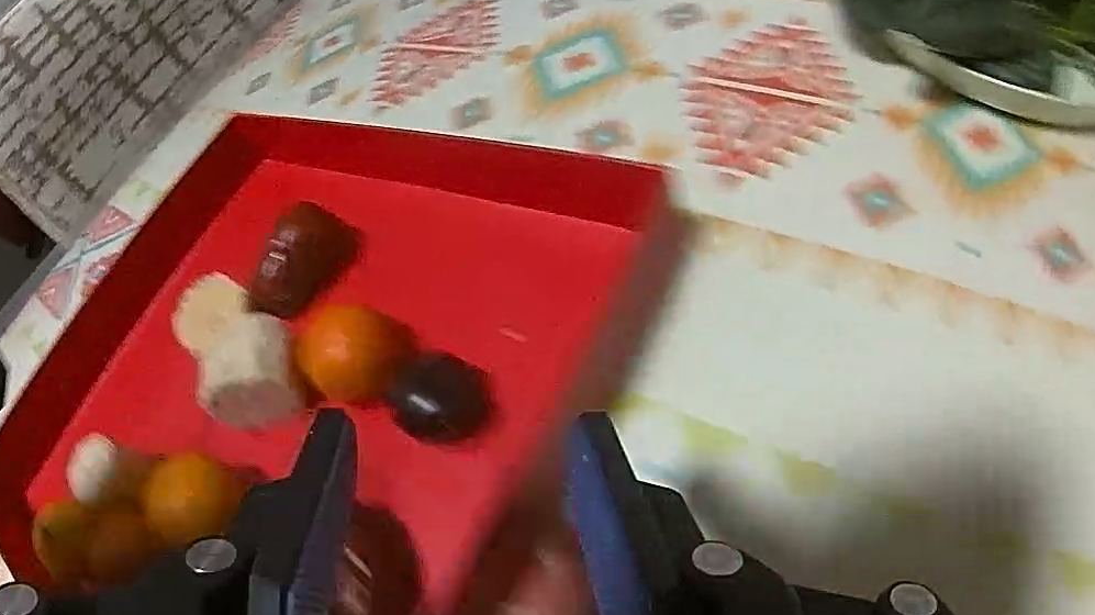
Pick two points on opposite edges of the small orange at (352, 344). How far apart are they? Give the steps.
Real span ~ 3.3 cm
Edge pixels: (320, 393), (375, 311)
Span in pixels = sqrt((375 - 320)**2 + (393 - 311)**2) = 99 px
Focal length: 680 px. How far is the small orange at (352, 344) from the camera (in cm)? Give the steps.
Depth = focal length * real span / span in pixels = 680 * 3.3 / 99 = 22.7 cm
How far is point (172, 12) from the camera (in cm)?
61.5
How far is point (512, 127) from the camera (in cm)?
29.4
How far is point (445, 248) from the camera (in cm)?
25.9
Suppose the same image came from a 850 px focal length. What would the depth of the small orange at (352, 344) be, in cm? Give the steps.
Depth = focal length * real span / span in pixels = 850 * 3.3 / 99 = 28.3 cm
